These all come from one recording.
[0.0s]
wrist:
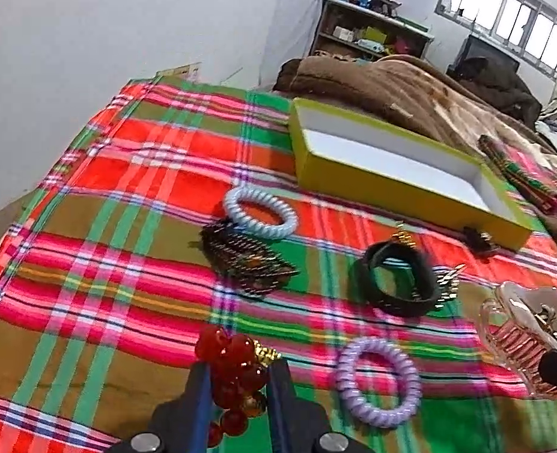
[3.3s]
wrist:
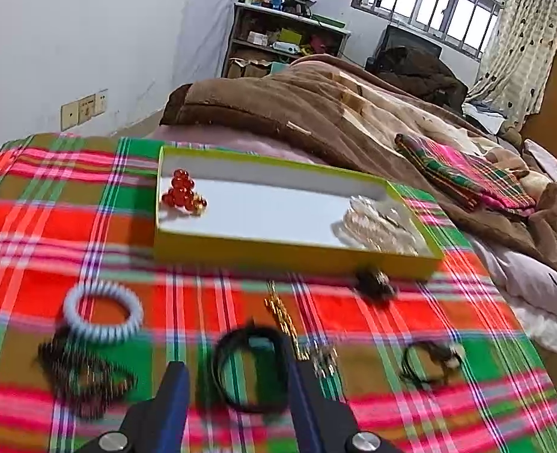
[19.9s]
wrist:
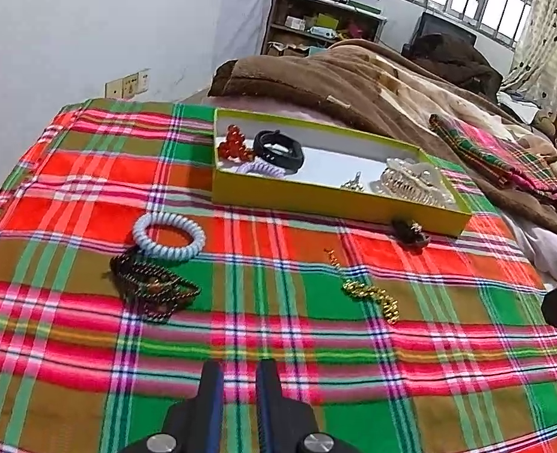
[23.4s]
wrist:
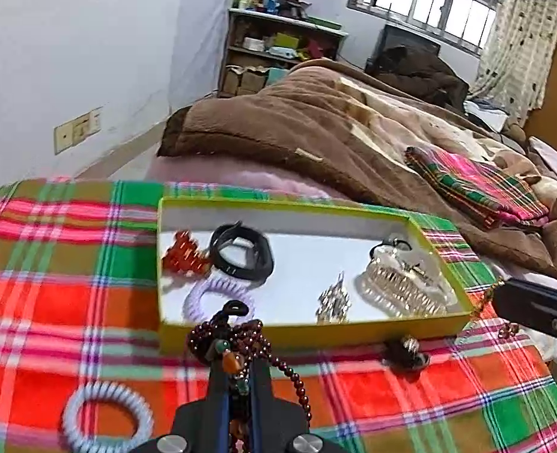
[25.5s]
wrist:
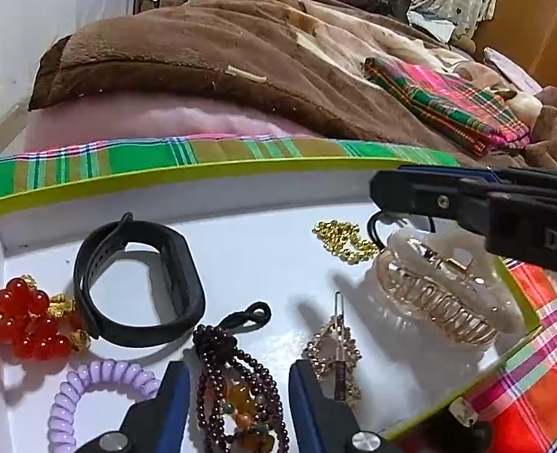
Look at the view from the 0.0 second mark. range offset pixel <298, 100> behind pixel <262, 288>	199 mm
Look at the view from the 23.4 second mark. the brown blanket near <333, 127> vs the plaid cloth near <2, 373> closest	the plaid cloth
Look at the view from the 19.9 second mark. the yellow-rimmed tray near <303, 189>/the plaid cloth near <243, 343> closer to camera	the plaid cloth
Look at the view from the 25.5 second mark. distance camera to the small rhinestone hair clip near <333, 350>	159 mm
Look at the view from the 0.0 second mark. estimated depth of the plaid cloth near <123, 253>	199 mm
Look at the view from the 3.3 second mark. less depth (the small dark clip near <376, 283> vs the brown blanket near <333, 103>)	the small dark clip
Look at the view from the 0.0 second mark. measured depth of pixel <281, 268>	221 mm
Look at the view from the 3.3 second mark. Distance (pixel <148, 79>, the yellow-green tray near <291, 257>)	1464 mm
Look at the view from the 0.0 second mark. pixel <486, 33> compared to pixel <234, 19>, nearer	pixel <234, 19>
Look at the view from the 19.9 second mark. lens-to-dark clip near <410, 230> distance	338 mm
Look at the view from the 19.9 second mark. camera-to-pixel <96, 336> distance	188 mm
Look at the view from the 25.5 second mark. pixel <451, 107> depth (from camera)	568 mm
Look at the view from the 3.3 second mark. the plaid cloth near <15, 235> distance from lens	245 mm
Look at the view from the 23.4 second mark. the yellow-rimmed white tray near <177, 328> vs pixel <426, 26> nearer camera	the yellow-rimmed white tray near <177, 328>
